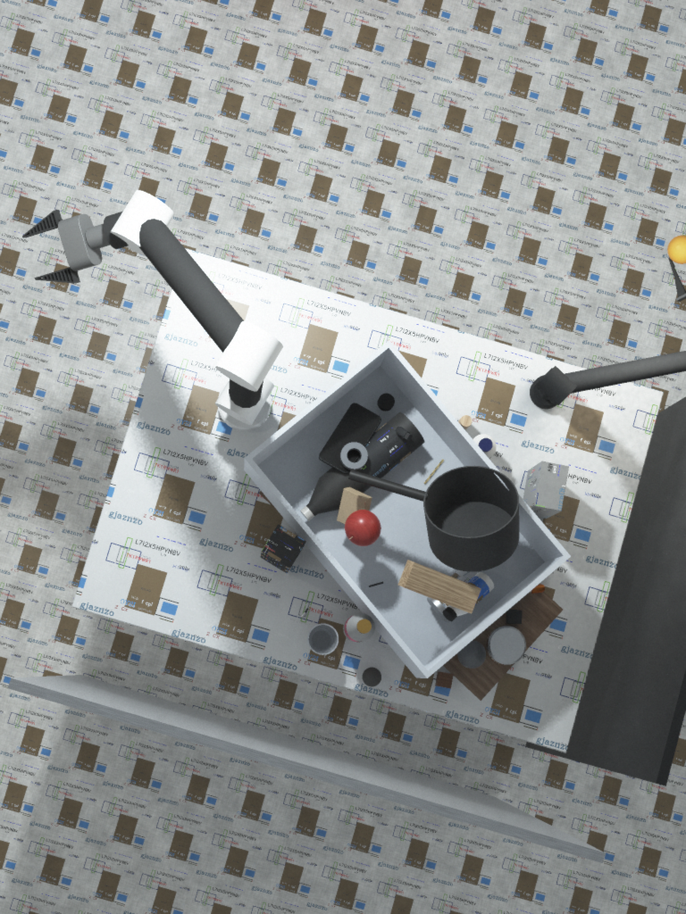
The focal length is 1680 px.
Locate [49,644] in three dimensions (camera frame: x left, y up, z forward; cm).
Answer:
(78.8, -50.5, 450.1)

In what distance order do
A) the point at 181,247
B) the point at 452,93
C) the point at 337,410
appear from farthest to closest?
the point at 452,93
the point at 337,410
the point at 181,247

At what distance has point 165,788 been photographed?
4473 millimetres

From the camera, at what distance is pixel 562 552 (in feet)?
11.630

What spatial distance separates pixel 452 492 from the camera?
3612 millimetres

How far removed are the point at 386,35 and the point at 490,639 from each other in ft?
6.369

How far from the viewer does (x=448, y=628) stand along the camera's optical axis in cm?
372.7

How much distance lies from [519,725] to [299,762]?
739mm

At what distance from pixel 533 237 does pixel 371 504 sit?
130.3cm

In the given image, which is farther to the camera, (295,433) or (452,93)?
(452,93)

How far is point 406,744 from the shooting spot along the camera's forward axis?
14.849 ft

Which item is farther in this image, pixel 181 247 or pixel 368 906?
pixel 368 906

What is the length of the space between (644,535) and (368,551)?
647 millimetres

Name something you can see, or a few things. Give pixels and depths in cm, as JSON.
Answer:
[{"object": "cup", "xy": [322, 639], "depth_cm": 370.6}, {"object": "phone", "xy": [347, 432], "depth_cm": 369.3}]

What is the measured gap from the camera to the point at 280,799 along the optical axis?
448.7cm

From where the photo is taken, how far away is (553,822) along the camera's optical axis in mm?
4524

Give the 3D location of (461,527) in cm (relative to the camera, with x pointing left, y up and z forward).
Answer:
(-25.4, -15.3, 360.0)

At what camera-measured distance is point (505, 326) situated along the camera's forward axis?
468.7 centimetres
